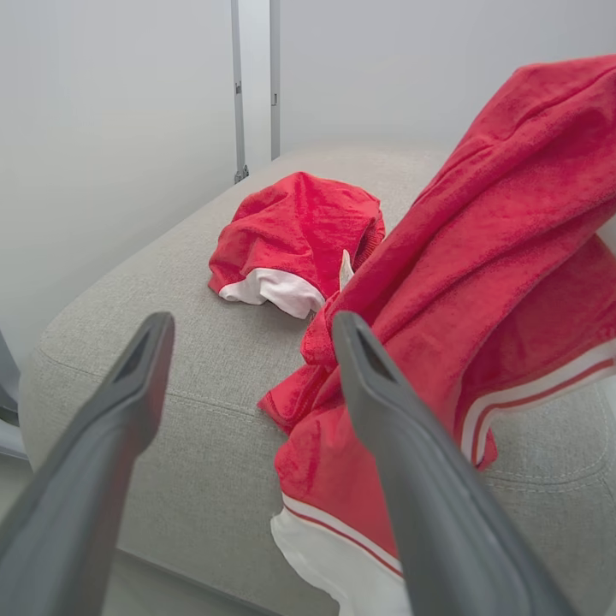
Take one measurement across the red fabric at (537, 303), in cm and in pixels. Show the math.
Real size ≈ 11.3 cm
Edges: (414, 204), (615, 366)
Size in pixels = √((615 - 414)² + (366 - 204)²) = 258 px
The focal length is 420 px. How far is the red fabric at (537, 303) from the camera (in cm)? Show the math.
Depth = focal length × real size / size in pixels = 420 × 11.3 / 258 = 18.4 cm
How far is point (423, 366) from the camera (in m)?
0.190
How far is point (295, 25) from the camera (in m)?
1.266
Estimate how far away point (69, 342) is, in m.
0.407
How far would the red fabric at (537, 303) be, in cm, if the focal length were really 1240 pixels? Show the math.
Depth = focal length × real size / size in pixels = 1240 × 11.3 / 258 = 54.3 cm
